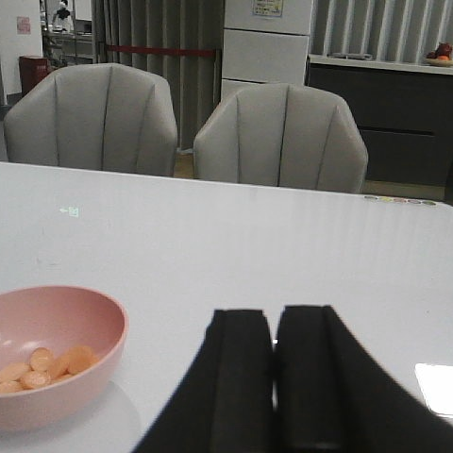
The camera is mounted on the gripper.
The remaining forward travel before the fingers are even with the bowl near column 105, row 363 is 15.8 centimeters.
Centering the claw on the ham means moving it 18.0 centimeters to the left and 16.8 centimeters down.
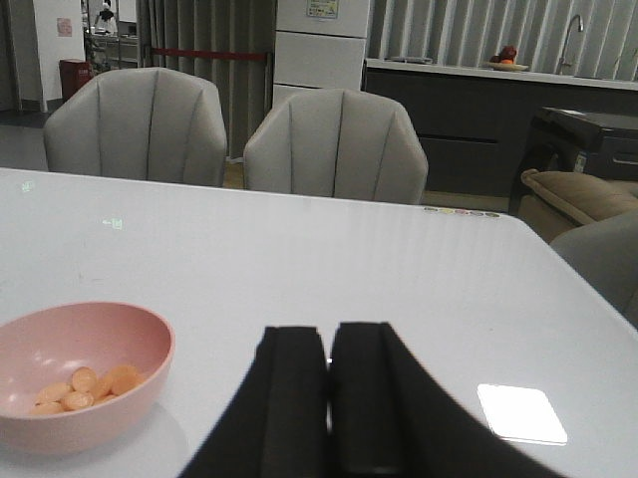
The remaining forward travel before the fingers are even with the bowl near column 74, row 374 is 21.0 centimeters.
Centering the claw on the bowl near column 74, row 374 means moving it 18.6 centimeters to the left and 16.4 centimeters down.
